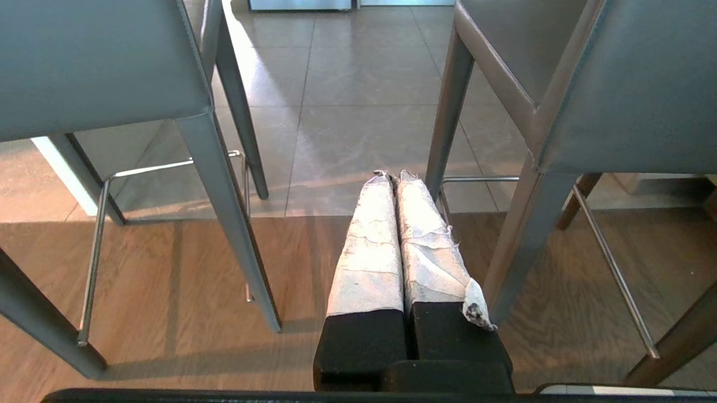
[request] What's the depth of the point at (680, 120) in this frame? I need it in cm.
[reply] 29.2cm
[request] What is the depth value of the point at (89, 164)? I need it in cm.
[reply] 83.4cm
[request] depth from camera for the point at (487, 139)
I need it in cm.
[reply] 125.9cm
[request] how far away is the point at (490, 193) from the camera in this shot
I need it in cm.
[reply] 106.6cm
